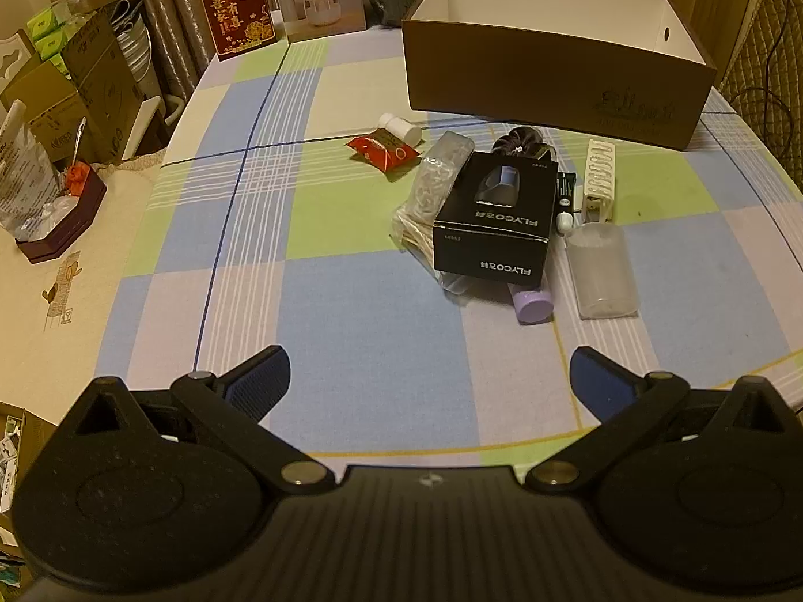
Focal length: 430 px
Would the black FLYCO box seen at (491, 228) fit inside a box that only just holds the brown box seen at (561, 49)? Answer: yes
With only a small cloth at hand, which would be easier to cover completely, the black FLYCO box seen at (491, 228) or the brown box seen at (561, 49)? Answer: the black FLYCO box
